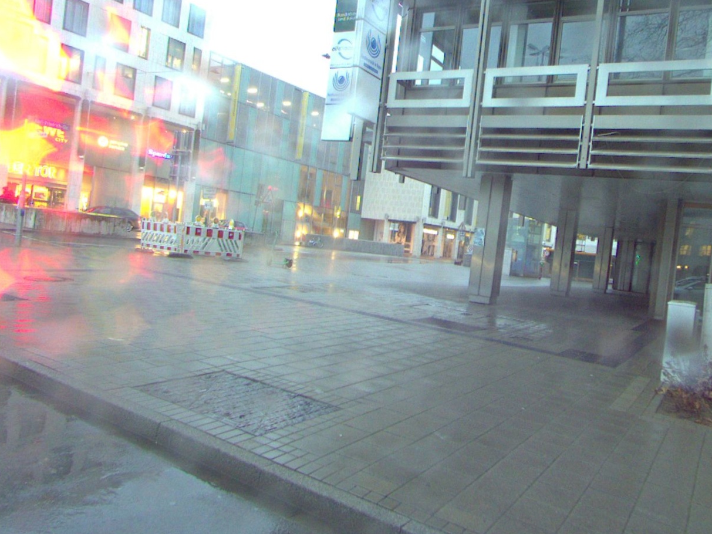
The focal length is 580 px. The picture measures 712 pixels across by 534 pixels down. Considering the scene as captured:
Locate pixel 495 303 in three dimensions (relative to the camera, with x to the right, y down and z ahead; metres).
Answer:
(3.53, 0.87, 14.27)

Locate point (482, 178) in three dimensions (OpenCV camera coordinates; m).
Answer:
(3.14, -2.12, 14.03)

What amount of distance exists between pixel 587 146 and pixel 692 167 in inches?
83.0

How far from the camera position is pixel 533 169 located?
12.9 metres

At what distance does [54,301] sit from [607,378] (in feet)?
25.8

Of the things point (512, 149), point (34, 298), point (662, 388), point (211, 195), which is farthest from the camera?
point (211, 195)

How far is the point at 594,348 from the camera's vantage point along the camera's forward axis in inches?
362

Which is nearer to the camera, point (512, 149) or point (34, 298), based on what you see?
point (34, 298)

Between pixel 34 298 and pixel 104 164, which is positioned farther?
pixel 104 164

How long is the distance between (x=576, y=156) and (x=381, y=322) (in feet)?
19.9

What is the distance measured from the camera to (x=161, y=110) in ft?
170

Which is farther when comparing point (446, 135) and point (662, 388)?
point (446, 135)

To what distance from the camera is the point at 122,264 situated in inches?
582

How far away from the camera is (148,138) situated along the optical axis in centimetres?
5131

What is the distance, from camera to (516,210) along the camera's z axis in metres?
23.3

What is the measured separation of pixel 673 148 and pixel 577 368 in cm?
642

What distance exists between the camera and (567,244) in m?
20.1

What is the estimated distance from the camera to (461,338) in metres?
8.93

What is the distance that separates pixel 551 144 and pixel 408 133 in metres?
3.77

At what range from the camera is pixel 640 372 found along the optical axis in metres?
7.60

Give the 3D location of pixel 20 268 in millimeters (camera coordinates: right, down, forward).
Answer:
(-6620, 24, 12321)

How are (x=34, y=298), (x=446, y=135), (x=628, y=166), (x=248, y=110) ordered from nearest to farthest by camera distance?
(x=34, y=298) < (x=628, y=166) < (x=446, y=135) < (x=248, y=110)

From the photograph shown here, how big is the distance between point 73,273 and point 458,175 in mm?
9048
